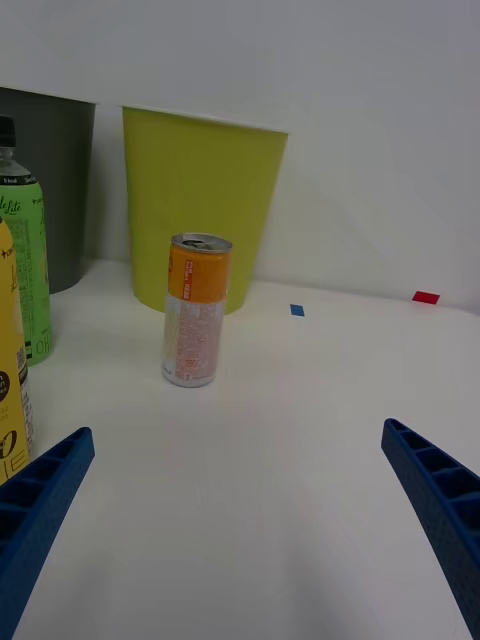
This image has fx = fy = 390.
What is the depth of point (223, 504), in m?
0.260
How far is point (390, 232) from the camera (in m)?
0.626
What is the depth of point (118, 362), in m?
0.388
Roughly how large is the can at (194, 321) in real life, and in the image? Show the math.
Actual span ≈ 13.9 cm
Edges: (189, 386), (202, 234)
Span in the image = √((202 - 189)² + (386 - 234)²) = 153 px
